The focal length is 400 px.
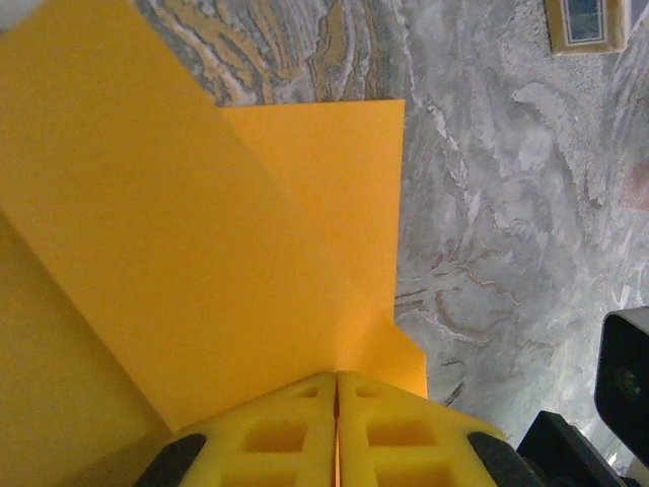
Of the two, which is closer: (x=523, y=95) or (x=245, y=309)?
(x=245, y=309)

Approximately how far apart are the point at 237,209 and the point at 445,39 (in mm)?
62

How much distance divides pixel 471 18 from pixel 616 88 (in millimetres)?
113

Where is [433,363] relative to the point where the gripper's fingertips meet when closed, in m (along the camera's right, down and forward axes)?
(0.032, 0.003, 0.033)

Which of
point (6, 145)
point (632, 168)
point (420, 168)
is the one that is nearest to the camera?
point (6, 145)

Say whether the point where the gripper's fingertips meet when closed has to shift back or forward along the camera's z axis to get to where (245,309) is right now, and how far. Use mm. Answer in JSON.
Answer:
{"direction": "back", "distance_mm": 24}

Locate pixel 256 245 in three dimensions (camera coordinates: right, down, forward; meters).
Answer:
(-0.012, 0.000, 0.067)

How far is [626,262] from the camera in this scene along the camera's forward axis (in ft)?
0.88

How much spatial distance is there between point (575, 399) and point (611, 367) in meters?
0.20

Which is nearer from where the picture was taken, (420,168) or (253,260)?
(253,260)

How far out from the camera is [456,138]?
3.95 inches

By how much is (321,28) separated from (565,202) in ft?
0.45

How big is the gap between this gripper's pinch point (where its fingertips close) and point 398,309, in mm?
27

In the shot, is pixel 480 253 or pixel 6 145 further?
pixel 480 253

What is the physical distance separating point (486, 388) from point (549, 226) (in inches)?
2.75

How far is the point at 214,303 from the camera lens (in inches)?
2.56

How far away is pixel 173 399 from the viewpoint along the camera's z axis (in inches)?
2.55

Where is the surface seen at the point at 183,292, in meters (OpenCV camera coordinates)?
(-0.023, 0.007, 0.061)

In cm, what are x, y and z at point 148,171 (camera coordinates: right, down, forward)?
(-2.5, -1.0, 5.4)

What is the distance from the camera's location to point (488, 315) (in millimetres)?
143

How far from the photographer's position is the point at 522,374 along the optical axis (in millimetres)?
188

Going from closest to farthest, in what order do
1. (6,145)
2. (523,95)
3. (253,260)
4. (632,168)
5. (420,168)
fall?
(6,145) < (253,260) < (420,168) < (523,95) < (632,168)

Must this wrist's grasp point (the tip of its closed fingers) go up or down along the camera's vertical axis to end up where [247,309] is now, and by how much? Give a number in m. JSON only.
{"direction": "up", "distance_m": 0.024}

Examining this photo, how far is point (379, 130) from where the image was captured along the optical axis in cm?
8.1

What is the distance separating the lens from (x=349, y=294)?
85 mm

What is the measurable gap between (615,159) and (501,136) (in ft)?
0.38

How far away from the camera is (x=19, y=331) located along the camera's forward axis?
49 millimetres
